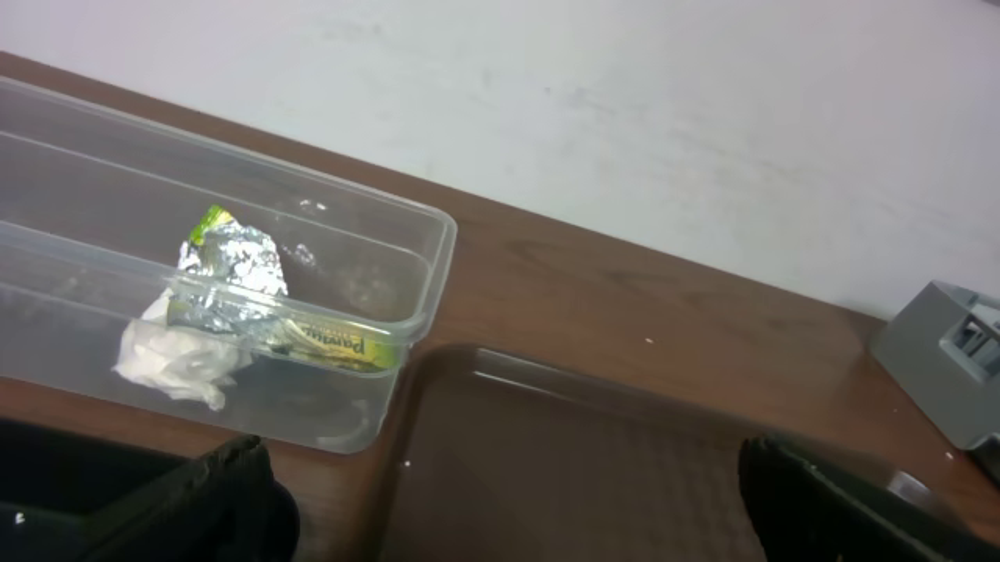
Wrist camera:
[request] If we only count the gripper's forward direction, how far is the soft white tissue from the fingertips, in cm?
[reply] 13.9 cm or so.
[request] How far left or right of the fingertips is the soft white tissue, in cm?
[reply] Best guess: 16.5 cm left.
